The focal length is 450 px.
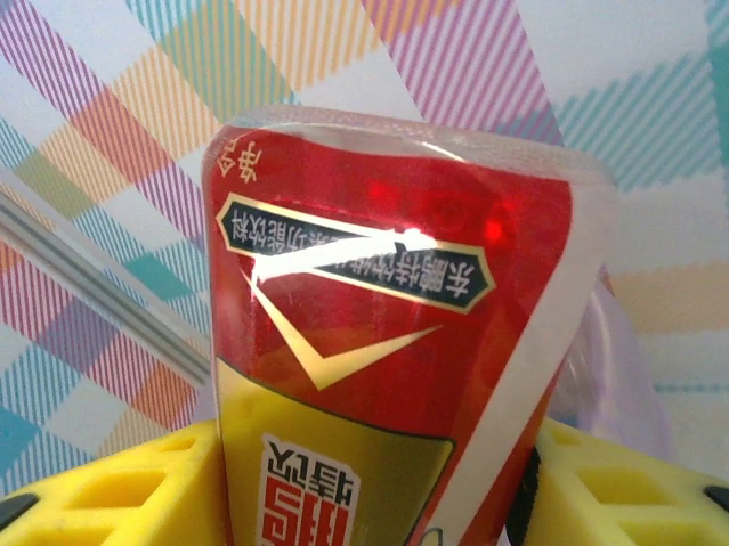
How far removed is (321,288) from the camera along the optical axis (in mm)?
58

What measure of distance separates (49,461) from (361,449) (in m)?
0.760

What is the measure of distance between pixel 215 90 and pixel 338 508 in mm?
394

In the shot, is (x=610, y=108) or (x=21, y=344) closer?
(x=610, y=108)

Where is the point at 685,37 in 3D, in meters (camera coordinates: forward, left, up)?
(0.260, -0.186, 0.137)

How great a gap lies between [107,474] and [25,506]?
0.037 feet

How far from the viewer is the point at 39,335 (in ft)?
2.099

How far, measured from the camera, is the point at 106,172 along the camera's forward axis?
51.1 cm

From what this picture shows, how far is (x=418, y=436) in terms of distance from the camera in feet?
0.197

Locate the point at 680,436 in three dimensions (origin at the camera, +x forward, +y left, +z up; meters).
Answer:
(0.433, -0.306, -0.158)

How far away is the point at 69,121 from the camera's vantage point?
46.8 cm

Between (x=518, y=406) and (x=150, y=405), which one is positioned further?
(x=150, y=405)

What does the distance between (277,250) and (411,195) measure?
19 mm

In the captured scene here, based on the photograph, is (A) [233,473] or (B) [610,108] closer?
(A) [233,473]

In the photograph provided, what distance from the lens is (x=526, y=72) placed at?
30.0cm

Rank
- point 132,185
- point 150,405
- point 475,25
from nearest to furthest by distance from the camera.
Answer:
point 475,25 → point 132,185 → point 150,405

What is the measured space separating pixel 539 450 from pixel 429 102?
0.999 feet

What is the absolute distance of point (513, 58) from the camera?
296 mm

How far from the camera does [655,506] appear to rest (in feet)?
0.198

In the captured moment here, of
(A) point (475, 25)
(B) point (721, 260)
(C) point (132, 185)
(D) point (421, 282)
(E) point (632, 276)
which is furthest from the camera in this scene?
(C) point (132, 185)

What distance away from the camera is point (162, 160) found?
0.469m

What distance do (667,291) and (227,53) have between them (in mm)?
424

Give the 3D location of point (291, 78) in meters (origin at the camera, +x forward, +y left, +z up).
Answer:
(0.355, 0.058, 0.155)
